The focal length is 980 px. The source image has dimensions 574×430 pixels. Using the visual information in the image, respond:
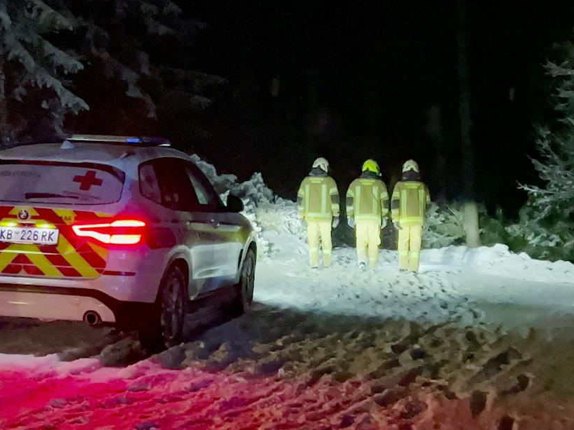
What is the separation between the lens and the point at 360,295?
13839 mm

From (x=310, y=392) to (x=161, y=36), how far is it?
1046 inches

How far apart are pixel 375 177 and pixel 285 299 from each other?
554 centimetres

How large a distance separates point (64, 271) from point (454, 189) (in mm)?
29047

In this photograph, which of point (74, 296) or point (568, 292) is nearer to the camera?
point (74, 296)

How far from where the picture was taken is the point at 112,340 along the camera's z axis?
9301mm

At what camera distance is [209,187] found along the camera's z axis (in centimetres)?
1078

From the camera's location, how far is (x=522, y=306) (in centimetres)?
1345

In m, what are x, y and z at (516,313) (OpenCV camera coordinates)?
(2.94, 1.26, 12.61)

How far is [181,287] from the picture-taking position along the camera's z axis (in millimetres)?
9371

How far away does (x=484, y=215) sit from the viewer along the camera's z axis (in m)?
29.1

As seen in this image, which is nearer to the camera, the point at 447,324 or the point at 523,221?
the point at 447,324

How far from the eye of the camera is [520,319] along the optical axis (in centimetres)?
1197

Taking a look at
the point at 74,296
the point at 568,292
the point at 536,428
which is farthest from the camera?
the point at 568,292

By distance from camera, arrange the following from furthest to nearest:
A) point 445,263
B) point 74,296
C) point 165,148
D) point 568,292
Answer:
point 445,263
point 568,292
point 165,148
point 74,296

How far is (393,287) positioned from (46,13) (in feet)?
44.0

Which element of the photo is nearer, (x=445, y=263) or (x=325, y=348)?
(x=325, y=348)

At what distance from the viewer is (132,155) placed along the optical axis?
8.90 m

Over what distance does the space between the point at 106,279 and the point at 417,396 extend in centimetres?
275

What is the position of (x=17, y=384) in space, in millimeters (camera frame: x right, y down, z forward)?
(-2003, 1261, 7293)

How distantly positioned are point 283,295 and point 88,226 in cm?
575

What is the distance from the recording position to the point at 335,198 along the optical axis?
58.9 ft

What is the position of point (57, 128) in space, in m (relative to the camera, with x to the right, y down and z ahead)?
(-5.96, -2.26, 25.62)
